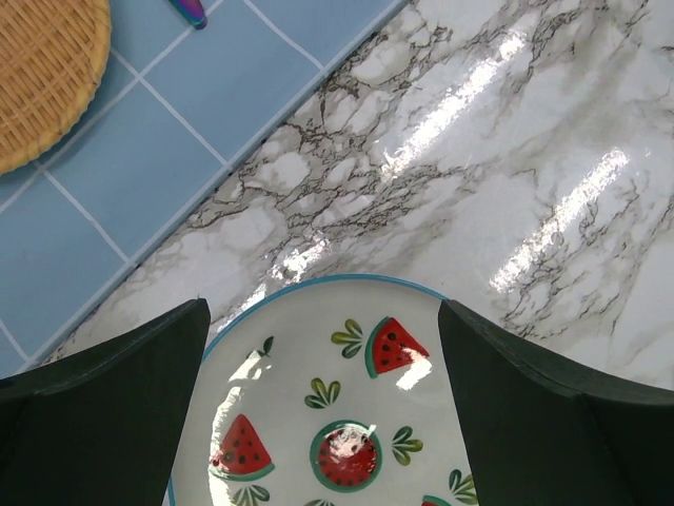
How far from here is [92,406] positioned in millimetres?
81

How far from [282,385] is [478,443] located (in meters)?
0.147

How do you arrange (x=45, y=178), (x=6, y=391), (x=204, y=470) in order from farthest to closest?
1. (x=45, y=178)
2. (x=204, y=470)
3. (x=6, y=391)

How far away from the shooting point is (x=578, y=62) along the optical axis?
0.264 metres

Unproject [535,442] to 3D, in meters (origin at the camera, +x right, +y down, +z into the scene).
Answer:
(0.037, 0.035, 0.078)

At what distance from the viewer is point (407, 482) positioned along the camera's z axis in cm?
23.7

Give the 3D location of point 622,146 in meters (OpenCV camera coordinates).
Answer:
(0.183, -0.072, 0.263)

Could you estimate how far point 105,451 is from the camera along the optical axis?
8.6 centimetres

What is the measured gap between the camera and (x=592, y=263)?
0.261 m

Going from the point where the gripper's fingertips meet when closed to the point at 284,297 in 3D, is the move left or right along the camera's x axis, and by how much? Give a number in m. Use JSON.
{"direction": "left", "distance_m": 0.024}

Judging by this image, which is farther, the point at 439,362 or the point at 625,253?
the point at 625,253

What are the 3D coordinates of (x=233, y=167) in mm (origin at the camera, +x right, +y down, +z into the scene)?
(-65, -55, 251)

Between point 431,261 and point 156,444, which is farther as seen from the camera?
point 431,261

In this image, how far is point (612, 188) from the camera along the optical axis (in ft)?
0.861

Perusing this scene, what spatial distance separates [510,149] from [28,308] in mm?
314

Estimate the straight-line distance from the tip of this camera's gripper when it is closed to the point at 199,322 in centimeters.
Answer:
4.3

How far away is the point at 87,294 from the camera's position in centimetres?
24.6

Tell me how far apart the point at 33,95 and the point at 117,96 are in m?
0.045

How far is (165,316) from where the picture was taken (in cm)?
12.4

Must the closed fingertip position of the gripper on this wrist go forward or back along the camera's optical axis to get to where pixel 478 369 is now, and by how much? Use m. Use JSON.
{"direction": "back", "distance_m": 0.040}

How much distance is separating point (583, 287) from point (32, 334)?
1.122 feet

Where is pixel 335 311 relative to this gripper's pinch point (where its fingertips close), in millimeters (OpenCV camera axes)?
(4, 12, 86)

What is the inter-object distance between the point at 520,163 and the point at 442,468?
192 mm

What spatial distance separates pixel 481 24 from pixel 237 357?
0.257m

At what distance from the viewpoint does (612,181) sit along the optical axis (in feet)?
0.861

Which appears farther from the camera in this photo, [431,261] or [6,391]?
[431,261]

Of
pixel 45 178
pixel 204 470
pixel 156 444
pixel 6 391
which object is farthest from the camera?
pixel 45 178
